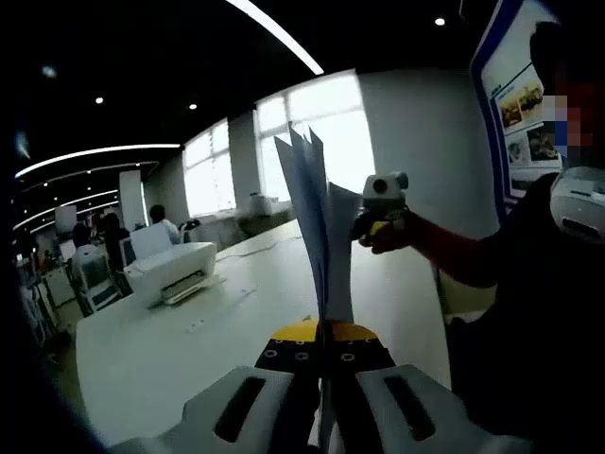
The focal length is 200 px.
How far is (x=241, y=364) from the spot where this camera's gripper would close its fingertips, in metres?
0.319

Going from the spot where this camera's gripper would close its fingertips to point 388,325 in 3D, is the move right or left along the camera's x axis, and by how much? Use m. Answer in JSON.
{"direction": "right", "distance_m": 0.150}

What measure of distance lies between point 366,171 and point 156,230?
2.271 m

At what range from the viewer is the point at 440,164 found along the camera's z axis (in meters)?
2.009

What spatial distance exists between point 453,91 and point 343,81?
151.1cm

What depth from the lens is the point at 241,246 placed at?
4.107 feet

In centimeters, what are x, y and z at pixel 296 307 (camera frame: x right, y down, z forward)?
(-6.1, 21.5, 50.1)

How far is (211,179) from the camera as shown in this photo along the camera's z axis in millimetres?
3454

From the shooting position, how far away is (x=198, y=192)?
3.690 metres

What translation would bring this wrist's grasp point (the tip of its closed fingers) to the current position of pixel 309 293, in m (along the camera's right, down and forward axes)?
(-0.026, 0.147, 0.448)

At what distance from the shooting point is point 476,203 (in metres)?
1.926

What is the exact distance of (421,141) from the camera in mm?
2037

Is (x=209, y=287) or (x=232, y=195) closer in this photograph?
(x=209, y=287)

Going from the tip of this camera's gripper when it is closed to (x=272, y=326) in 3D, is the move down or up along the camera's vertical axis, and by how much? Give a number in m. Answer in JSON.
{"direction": "down", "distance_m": 0.187}

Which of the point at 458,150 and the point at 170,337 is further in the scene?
the point at 458,150

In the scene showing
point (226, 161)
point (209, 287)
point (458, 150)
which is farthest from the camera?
point (226, 161)

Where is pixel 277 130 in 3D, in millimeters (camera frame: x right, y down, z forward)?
(-632, -1468, 2716)

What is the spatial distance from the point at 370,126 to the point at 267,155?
5.240ft

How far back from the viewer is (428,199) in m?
2.165

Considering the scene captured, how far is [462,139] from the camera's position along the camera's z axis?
1.818 meters

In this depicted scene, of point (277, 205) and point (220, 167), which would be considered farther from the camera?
point (220, 167)

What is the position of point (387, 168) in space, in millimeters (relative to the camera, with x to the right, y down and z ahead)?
(831, -717, 2279)

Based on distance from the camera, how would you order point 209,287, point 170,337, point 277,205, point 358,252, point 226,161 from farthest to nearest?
1. point 226,161
2. point 277,205
3. point 358,252
4. point 209,287
5. point 170,337

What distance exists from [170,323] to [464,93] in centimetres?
333.6

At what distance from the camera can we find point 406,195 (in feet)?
7.419

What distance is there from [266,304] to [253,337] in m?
0.148

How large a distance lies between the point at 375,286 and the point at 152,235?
1.020 m
